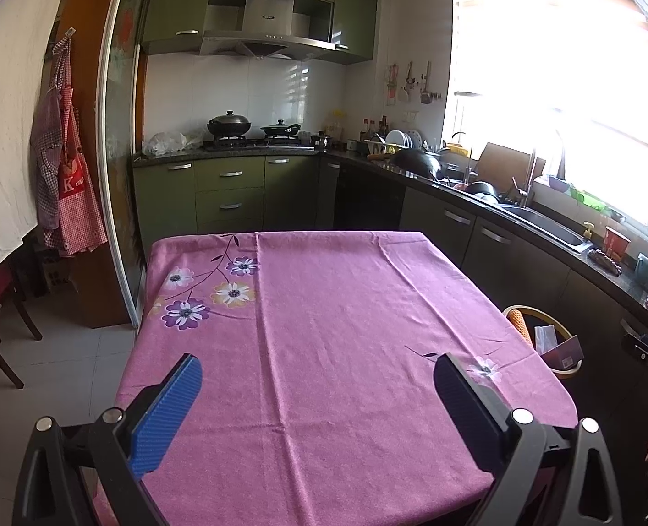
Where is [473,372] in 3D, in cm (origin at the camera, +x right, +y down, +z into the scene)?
(19.7, 14.1, 31.2)

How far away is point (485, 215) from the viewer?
874mm

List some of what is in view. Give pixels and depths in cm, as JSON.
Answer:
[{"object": "pink flowered tablecloth", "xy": [320, 327], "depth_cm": 37.3}]

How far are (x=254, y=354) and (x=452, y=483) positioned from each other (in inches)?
10.31

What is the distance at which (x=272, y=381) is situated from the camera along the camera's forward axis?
28.2cm

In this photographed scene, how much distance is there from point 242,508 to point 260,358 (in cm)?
18.0

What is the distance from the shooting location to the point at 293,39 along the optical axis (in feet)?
4.824

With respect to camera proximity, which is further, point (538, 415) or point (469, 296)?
point (469, 296)

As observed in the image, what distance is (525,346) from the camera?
0.359 m

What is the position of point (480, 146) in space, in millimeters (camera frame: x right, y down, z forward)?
(927, -706, 1390)

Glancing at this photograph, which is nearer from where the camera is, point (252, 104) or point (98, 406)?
point (98, 406)

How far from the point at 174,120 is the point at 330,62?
55.16 inches

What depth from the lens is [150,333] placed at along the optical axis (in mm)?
317

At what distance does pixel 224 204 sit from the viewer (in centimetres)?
175.1

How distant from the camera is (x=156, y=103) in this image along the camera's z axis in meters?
1.596

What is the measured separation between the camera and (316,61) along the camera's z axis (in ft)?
6.530

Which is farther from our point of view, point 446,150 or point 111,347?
point 446,150

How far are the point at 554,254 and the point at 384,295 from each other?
0.638 meters
